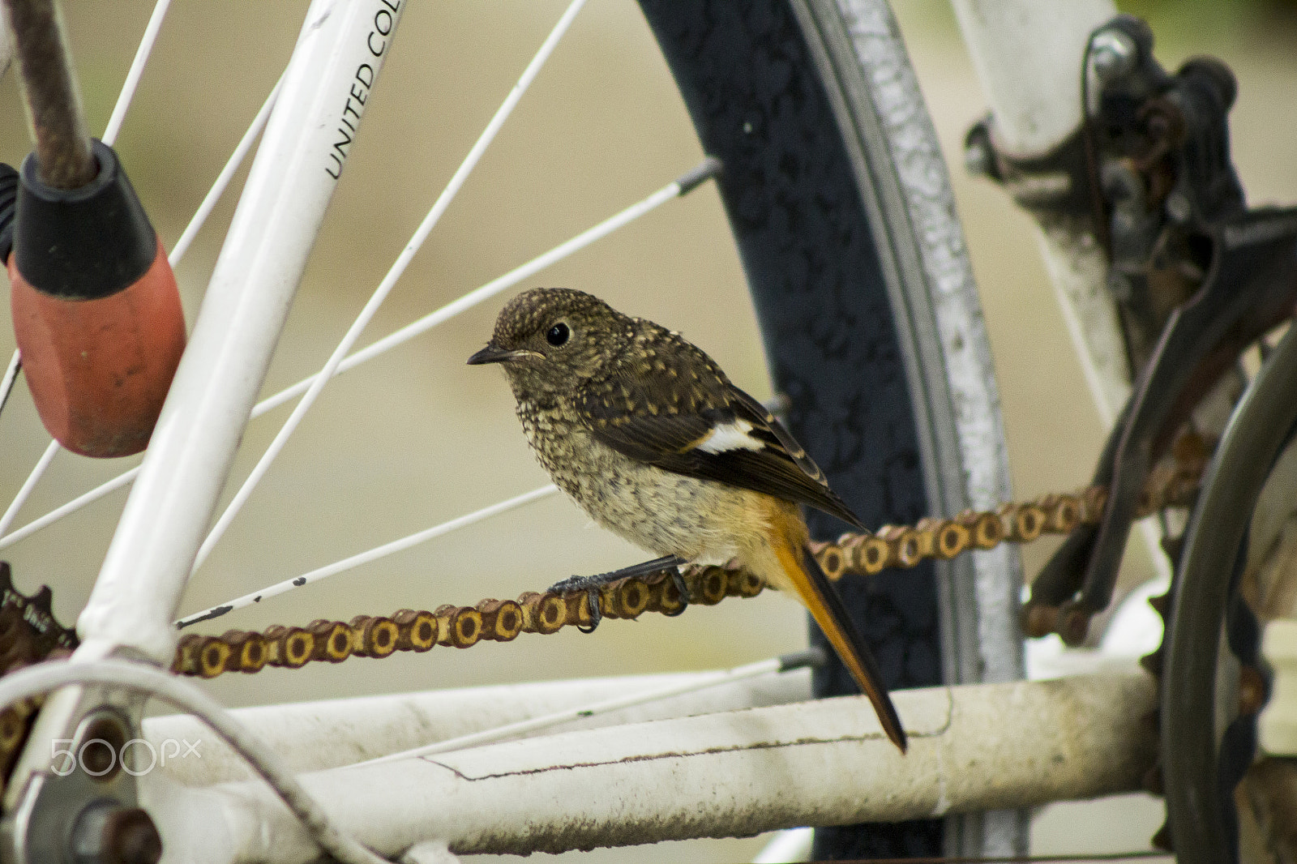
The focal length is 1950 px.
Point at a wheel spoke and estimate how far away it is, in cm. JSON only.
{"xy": [501, 280], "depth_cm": 62.1}
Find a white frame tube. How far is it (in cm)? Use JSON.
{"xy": [700, 777], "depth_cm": 55.7}
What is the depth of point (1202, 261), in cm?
71.1
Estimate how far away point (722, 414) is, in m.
0.606
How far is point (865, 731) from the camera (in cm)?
59.8
